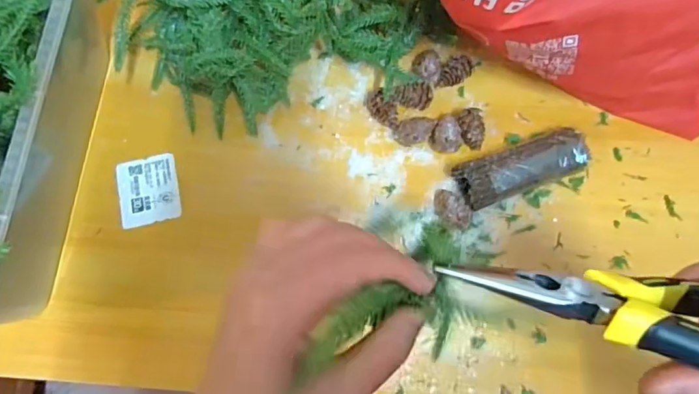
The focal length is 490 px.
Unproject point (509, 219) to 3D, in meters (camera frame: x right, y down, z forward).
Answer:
(0.131, 0.018, 0.404)

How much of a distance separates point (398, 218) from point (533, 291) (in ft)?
0.718

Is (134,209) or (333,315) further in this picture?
(134,209)

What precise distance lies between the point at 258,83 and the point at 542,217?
262mm

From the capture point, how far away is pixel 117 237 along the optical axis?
1.316 feet

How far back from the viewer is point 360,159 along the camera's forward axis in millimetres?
422

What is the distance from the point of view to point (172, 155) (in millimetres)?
425

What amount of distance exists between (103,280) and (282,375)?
0.886 ft

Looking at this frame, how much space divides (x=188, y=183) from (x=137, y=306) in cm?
10.6

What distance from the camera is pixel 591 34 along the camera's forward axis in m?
0.347

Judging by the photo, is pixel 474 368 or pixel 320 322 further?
pixel 474 368

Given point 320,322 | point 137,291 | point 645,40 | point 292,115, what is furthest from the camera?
point 292,115

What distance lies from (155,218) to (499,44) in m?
0.307

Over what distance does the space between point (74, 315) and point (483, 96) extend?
0.383 m

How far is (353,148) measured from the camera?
42.4 cm

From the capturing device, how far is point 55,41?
0.304m

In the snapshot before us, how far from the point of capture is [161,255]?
40.1 centimetres

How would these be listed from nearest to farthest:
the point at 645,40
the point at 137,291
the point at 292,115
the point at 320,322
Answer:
1. the point at 320,322
2. the point at 645,40
3. the point at 137,291
4. the point at 292,115

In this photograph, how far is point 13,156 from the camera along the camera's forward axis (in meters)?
0.275

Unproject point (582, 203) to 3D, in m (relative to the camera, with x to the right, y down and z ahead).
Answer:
(0.194, 0.005, 0.411)

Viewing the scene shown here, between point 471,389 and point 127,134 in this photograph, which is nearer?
point 471,389

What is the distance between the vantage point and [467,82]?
0.447 meters

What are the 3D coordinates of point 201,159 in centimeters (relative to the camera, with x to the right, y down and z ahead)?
(-12.7, -3.2, 42.3)
